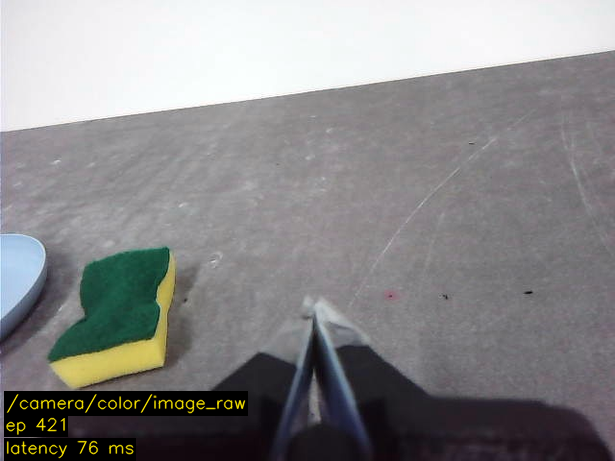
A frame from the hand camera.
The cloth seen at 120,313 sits 0.288 m from the camera.
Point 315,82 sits 0.763 m from the camera.
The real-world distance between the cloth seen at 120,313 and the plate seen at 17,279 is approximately 0.171 m.
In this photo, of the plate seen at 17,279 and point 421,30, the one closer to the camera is the plate seen at 17,279.
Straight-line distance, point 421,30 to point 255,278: 0.544 m.
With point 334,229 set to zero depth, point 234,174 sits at 0.136 m.
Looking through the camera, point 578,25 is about 0.663 m away.
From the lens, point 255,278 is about 0.350 m away.
